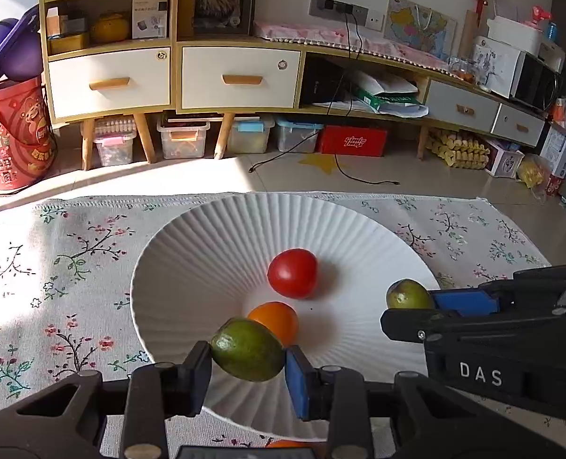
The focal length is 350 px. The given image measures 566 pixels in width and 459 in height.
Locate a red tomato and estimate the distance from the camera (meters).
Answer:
[292, 273], 0.243 meters

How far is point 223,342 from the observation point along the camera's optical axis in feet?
0.457

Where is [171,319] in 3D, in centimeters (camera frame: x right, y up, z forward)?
(-6.6, -5.3, 19.6)

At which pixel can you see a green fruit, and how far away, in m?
[247, 349], 0.137 m

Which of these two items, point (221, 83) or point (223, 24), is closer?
point (221, 83)

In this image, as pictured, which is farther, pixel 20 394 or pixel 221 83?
pixel 221 83

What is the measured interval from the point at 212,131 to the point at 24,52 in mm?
692

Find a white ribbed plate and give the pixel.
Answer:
(210, 241)

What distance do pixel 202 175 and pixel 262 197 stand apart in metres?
0.829

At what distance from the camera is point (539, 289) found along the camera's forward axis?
14.6 centimetres

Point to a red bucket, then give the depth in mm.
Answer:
[15, 133], 825 mm

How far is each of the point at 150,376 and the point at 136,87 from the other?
1.025 metres

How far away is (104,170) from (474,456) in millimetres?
1201

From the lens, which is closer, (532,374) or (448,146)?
(532,374)

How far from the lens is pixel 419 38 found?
1367 millimetres

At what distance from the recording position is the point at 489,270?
0.351m

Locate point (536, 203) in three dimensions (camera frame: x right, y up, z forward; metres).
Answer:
(1.332, 0.178, 1.486)

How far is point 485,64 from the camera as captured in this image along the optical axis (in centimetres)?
138.9

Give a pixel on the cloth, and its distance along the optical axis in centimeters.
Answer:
(22, 278), 22.7 centimeters

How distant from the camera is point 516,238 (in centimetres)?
43.0

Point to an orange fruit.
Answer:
[274,320]

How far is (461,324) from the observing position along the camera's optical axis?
0.406 ft

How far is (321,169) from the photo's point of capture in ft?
4.021
